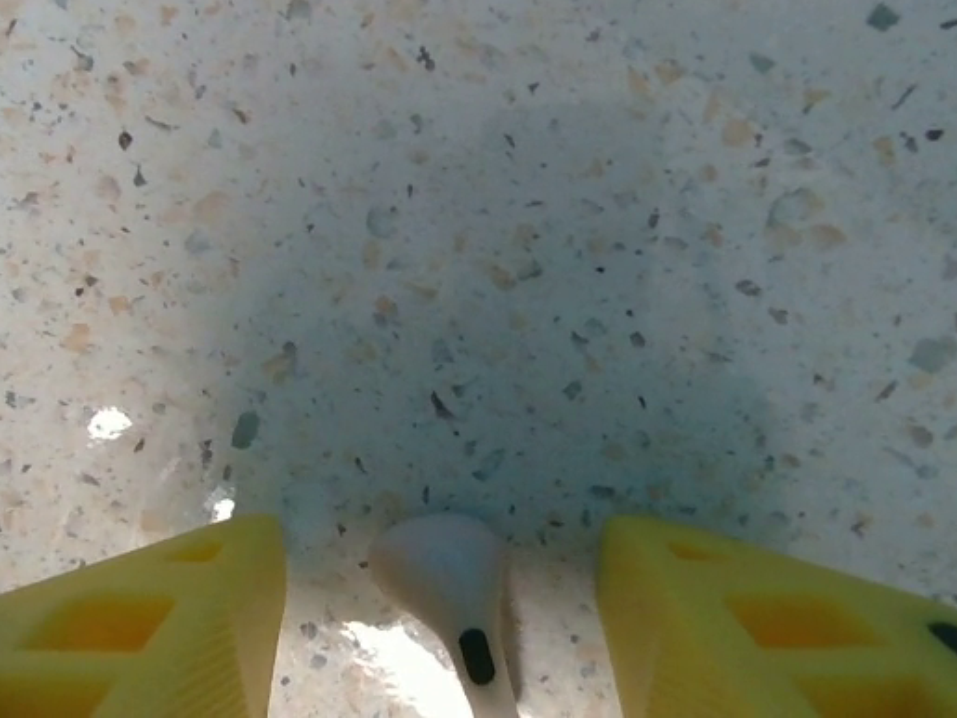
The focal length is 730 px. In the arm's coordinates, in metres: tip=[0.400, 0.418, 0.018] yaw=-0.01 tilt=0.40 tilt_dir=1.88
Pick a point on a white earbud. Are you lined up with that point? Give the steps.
White earbud: at (450, 579)
Going straight down, the gripper lands at: (440, 549)
Error right in the picture ≈ 0.002 m
Error up in the picture ≈ 0.000 m
Picture right, in the arm's axes = (cos(yaw), sin(yaw)) = (cos(-0.01), sin(-0.01)) = (1.000, -0.010)
Picture up, in the arm's axes = (-sin(yaw), cos(yaw)) = (0.010, 1.000)
Move = error right × picture right + error up × picture up = 0.002 × (1.000, -0.010) + 0.000 × (0.010, 1.000) = (0.002, 0.000) m
Goal = tip + move = (0.400, 0.418) + (0.002, 0.000) = (0.402, 0.418) m
Distance to move = √(0.002² + 0.000²) = 0.002 m
Lined up (within 0.02 m)? 0.002 < 0.02, so yes
